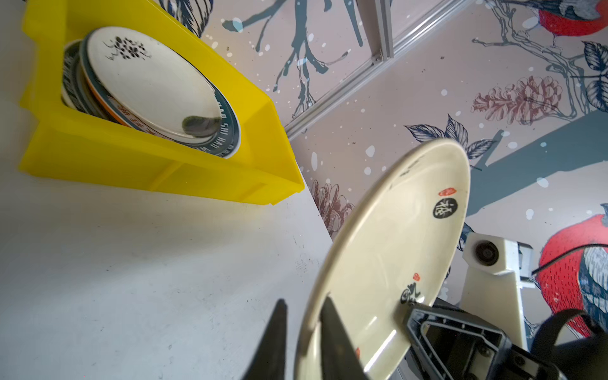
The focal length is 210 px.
How far forward of the tool tip is the bin near (130, 158), along the tool axis? Give it in cm.

13.3

can u tell if the bin near (130, 158) is left or right of gripper

left

Figure out if the end effector must move up or down in its own image frame to point at the bin near (130, 158).

up

